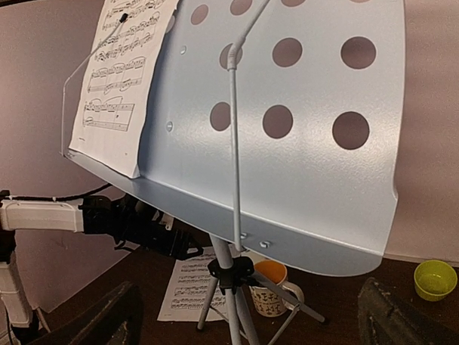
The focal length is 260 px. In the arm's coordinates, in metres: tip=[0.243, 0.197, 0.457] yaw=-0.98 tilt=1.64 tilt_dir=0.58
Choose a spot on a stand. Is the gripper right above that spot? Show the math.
Stand: at (232, 273)
Going straight down, the gripper lands: below the picture
Offset right in the picture ~ -0.048 m
Offset up in the picture ~ 0.172 m
Picture right, in the arm's axes = (cos(yaw), sin(yaw)) = (cos(-0.98), sin(-0.98)) = (0.557, -0.830)
Picture up, in the arm's axes = (-sin(yaw), cos(yaw)) = (0.830, 0.557)
Move = offset right * picture right + offset up * picture up = -0.048 * (0.557, -0.830) + 0.172 * (0.830, 0.557) = (0.116, 0.136) m
New position = tip + move = (0.243, 0.197) + (0.116, 0.136) = (0.359, 0.333) m
Length of the move = sqrt(0.116**2 + 0.136**2) = 0.179 m
Lined up (within 0.02 m)? 0.179 >= 0.02, so no
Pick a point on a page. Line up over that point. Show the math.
Page: at (111, 110)
Going straight down, the gripper lands: below the picture
Offset right in the picture ~ -0.135 m
Offset up in the picture ~ 0.181 m
Picture right, in the arm's axes = (cos(yaw), sin(yaw)) = (cos(-0.98), sin(-0.98)) = (0.557, -0.830)
Picture up, in the arm's axes = (-sin(yaw), cos(yaw)) = (0.830, 0.557)
Move = offset right * picture right + offset up * picture up = -0.135 * (0.557, -0.830) + 0.181 * (0.830, 0.557) = (0.075, 0.213) m
New position = tip + move = (0.243, 0.197) + (0.075, 0.213) = (0.318, 0.410) m
Length of the move = sqrt(0.075**2 + 0.213**2) = 0.226 m
Lined up to begin with (within 0.02 m)? 0.226 >= 0.02, so no
